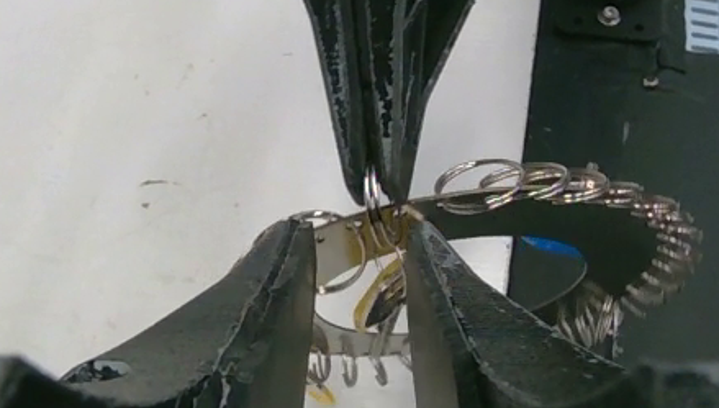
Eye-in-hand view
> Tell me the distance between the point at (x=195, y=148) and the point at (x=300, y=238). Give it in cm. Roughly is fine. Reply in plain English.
Straight-line distance, the point at (x=195, y=148) to the point at (x=300, y=238): 35 centimetres.
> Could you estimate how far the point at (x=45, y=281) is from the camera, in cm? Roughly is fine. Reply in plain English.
The point at (x=45, y=281) appears at a camera distance of 45 centimetres.
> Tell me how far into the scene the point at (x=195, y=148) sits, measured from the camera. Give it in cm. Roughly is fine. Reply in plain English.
From the lens, the point at (x=195, y=148) is about 47 centimetres away.
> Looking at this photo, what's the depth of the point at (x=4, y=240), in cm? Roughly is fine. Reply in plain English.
The camera is separated from the point at (x=4, y=240) by 46 centimetres.
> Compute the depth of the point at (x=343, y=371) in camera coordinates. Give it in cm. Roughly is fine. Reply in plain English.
The range from the camera to the point at (x=343, y=371) is 40 centimetres.
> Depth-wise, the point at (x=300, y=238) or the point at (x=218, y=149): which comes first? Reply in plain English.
In the depth comparison of the point at (x=300, y=238) and the point at (x=218, y=149), the closer one is the point at (x=300, y=238).
